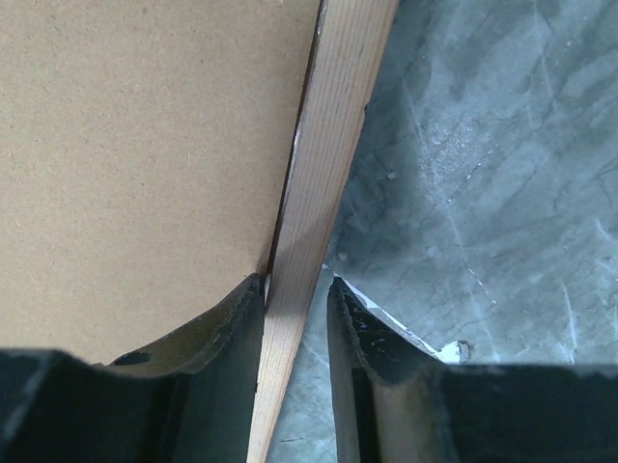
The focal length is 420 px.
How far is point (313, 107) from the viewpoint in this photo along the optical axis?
0.356ft

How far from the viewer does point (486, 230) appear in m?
0.135

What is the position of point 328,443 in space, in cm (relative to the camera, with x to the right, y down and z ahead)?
(1.1, 11.3, 22.1)

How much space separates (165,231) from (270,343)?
0.058 meters

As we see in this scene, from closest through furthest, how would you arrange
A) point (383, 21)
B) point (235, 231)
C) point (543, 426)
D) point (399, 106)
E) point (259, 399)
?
1. point (543, 426)
2. point (383, 21)
3. point (399, 106)
4. point (235, 231)
5. point (259, 399)

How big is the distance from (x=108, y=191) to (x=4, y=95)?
39 millimetres

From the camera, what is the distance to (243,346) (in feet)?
0.331

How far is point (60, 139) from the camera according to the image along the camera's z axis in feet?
0.429

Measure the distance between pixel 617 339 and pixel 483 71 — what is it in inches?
4.53

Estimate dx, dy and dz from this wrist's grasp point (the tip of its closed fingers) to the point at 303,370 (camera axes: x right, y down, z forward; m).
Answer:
(0.002, 0.045, 0.040)

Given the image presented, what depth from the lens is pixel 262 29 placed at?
107 mm

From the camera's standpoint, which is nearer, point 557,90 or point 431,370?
point 431,370

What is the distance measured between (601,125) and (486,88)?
0.034 metres

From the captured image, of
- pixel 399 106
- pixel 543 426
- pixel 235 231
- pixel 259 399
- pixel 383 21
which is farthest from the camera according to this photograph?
pixel 259 399

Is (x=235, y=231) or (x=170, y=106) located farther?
(x=235, y=231)

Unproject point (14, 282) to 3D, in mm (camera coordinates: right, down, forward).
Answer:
(-122, 21, 172)

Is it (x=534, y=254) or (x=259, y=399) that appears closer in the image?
(x=534, y=254)

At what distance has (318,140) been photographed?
113mm

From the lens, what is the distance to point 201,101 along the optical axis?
0.392 feet

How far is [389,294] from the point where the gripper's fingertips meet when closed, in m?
0.036

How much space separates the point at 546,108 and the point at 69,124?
13.9cm

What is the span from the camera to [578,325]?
151mm

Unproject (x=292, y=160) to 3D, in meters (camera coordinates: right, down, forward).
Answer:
(-0.005, -0.021, 0.121)

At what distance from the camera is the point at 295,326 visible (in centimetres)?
15.6

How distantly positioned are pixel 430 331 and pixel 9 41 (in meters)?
0.167

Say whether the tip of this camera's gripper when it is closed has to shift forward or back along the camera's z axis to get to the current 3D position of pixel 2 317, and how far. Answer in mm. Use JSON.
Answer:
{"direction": "forward", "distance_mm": 38}

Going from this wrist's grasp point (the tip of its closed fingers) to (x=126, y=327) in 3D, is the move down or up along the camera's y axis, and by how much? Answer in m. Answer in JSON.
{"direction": "down", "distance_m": 0.023}
